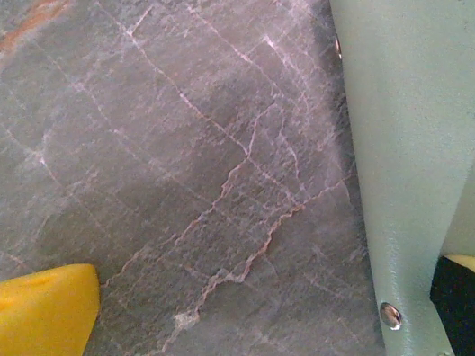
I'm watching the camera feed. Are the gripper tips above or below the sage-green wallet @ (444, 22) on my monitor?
below
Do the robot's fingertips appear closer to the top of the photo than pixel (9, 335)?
yes
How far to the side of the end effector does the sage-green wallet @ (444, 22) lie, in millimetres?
40 right
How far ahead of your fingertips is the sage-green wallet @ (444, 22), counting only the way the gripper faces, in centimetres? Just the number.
1.5
